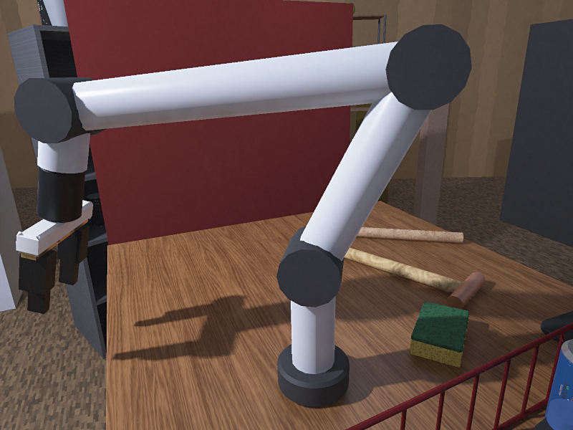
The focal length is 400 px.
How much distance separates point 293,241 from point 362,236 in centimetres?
53.1

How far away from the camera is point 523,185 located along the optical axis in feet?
2.25

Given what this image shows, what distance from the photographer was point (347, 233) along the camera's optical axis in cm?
42.0

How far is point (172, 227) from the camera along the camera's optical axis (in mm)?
1231

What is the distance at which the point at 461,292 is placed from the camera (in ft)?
2.20

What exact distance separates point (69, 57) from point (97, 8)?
2.168 ft

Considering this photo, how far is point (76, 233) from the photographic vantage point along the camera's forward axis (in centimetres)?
55.5

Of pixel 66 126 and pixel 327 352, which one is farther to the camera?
pixel 327 352

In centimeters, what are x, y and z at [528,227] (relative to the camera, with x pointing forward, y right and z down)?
(69.0, 41.6, 2.2)

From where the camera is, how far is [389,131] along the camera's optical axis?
376 mm

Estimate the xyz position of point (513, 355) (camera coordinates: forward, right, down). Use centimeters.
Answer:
(40.3, 22.7, 14.1)

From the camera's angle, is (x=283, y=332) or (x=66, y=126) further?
(x=283, y=332)

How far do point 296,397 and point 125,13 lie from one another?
999mm

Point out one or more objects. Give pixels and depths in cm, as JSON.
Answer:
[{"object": "sponge", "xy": [440, 334], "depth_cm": 55.8}, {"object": "hammer", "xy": [411, 235], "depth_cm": 93.3}]

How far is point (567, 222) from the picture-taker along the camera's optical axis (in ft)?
2.05

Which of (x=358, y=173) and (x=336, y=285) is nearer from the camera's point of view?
(x=358, y=173)

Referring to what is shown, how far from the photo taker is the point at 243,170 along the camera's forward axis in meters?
1.27

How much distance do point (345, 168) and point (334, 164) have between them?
99.7cm
